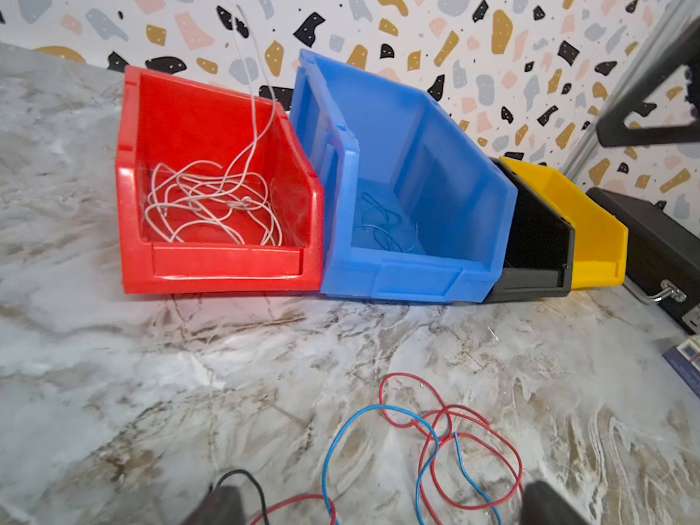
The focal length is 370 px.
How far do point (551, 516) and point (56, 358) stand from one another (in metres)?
0.236

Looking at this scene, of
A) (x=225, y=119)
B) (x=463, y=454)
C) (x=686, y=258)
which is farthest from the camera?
(x=686, y=258)

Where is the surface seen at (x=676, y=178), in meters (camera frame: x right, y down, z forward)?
(0.613, -0.146, 0.643)

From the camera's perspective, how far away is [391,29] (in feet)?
1.853

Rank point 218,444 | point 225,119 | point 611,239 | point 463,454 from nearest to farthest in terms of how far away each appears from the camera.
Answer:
1. point 218,444
2. point 463,454
3. point 225,119
4. point 611,239

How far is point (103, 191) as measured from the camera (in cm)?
30.6

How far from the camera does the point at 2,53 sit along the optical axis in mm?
406

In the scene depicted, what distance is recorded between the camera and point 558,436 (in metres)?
0.264

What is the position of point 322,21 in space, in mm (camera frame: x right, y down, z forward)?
(-34, -307, 535)

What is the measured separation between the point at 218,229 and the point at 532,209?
1.088ft

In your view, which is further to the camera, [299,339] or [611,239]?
[611,239]

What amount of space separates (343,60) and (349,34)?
0.033 metres

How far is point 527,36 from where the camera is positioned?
62.1 cm

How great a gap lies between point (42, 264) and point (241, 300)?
116 mm

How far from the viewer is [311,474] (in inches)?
7.63

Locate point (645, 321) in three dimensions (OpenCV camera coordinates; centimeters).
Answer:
(39.0, 7.4, 44.3)

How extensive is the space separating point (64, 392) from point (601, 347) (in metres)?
0.454

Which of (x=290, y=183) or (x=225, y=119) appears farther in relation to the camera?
(x=225, y=119)

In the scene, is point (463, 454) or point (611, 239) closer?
point (463, 454)

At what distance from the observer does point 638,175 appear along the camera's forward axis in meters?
0.704

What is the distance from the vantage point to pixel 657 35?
2.222 ft

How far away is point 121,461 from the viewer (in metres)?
0.175
